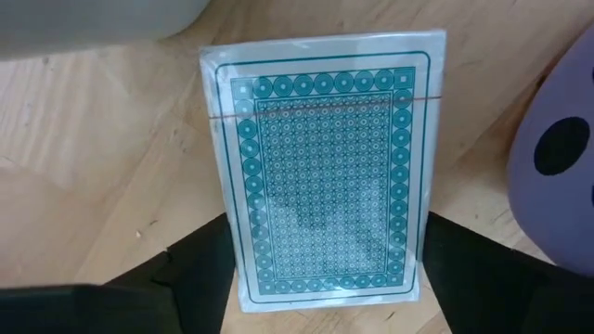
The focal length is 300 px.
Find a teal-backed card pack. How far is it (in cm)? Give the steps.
Pixel: (325, 167)
Opposite edges: (219, 179), (432, 164)
Size in the image = sqrt((432 - 219)**2 + (179 - 164)**2) = 214 px
True size ~ 6.0 cm
Depth = focal length * true size / size in the image = 300 * 6.0 / 214 = 8.4 cm
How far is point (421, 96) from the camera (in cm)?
7.7
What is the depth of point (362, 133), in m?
0.08
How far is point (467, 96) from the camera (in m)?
0.09
